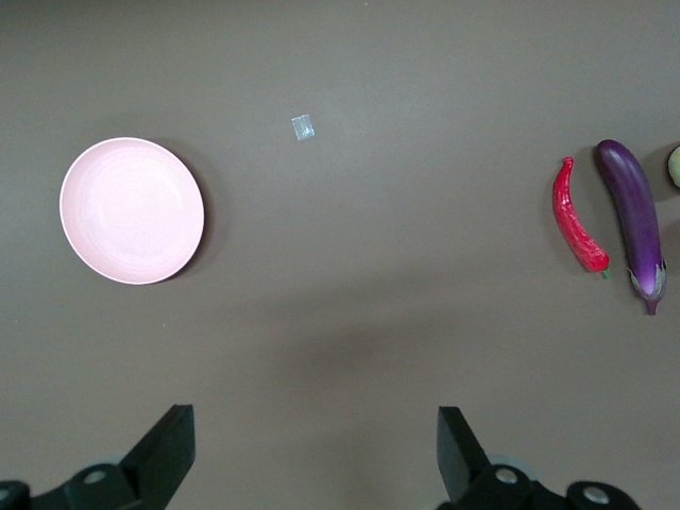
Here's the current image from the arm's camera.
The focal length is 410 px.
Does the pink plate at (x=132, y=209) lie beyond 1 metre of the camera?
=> no
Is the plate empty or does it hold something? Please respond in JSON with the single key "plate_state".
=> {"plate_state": "empty"}
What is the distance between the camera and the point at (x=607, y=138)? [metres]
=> 0.542
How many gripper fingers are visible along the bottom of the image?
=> Two gripper fingers are visible.
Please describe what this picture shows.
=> A view from above shows a gray surface with a round pink plate on the left, a red chili and a purple eggplant on the right, a pale green item cut off at the right edge, a small shiny piece of material near the top, and two dark gripper fingers at the bottom.
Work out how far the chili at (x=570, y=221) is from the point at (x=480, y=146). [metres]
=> 0.156
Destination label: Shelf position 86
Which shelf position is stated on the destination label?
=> Shelf position 86
